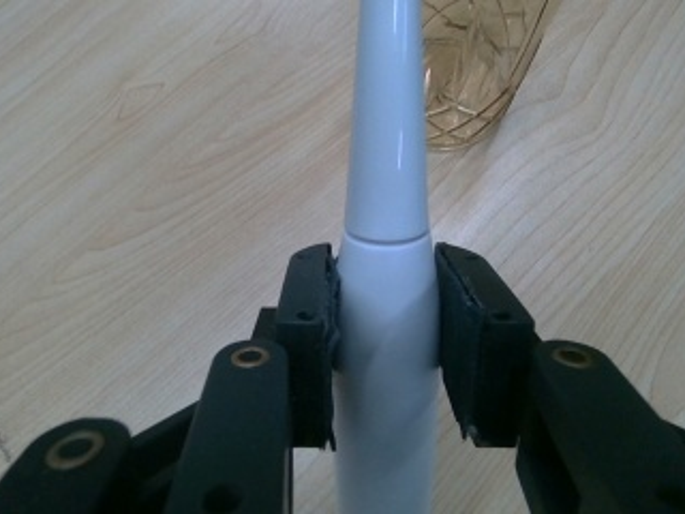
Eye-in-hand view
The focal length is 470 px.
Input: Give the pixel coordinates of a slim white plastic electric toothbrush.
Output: (386, 161)
